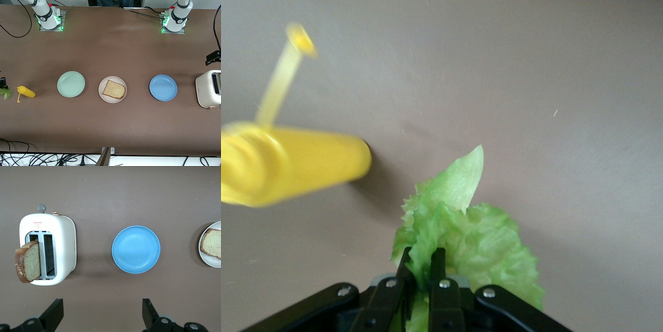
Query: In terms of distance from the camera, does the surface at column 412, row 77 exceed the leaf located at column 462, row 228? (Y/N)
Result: Y
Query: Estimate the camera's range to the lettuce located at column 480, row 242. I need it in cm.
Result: 15.4 cm
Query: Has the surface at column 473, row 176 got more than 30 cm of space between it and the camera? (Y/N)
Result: N
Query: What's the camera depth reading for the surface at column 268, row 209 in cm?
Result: 30.0 cm
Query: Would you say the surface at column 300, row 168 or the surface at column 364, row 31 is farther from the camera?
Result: the surface at column 364, row 31
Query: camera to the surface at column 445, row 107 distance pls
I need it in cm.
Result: 27.4 cm
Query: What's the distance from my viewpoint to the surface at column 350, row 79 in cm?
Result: 28.1 cm
